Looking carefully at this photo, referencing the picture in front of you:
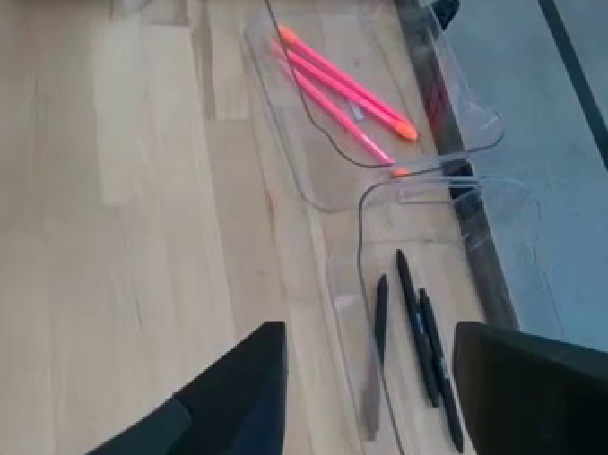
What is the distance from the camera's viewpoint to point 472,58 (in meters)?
2.16

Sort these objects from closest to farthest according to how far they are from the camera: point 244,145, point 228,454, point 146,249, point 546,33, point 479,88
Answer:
point 228,454 < point 146,249 < point 244,145 < point 479,88 < point 546,33

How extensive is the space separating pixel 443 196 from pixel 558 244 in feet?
4.93

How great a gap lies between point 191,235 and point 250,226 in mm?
54

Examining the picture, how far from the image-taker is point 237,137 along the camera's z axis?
552 mm

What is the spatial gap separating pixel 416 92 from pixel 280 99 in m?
0.16

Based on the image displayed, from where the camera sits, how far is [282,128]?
1.874ft

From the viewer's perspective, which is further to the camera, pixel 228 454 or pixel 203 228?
pixel 203 228

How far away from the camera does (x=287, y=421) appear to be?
1.515ft

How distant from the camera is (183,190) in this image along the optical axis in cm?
51.4

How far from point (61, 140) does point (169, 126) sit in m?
0.09

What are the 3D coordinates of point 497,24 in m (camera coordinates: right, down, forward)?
(0.760, -0.797, 2.284)

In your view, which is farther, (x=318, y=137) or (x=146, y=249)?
(x=318, y=137)

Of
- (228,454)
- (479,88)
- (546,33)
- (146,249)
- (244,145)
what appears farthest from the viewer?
(546,33)

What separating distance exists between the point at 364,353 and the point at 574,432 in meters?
0.45

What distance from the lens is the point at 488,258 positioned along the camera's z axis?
1.877ft

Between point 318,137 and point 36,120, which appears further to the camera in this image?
point 318,137

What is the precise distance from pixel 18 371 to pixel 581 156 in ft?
7.02

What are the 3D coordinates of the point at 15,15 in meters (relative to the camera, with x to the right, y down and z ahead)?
(-0.262, -0.192, 0.532)

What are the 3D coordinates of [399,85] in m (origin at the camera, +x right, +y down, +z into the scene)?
(0.104, -0.156, 0.640)

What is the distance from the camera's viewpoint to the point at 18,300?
1.436 feet

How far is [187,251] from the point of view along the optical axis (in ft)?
1.62

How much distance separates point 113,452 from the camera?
0.194 feet
